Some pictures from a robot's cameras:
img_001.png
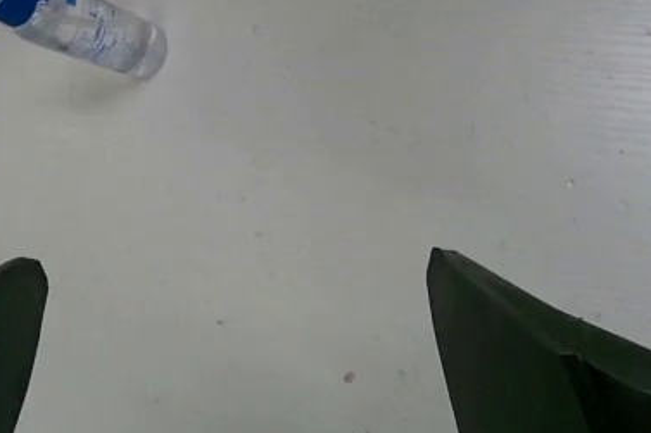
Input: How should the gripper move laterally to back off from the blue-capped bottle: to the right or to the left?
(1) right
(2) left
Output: (1)
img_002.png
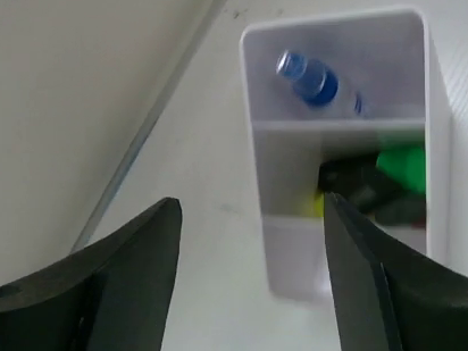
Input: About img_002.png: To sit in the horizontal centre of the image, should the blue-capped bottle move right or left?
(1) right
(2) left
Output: (2)
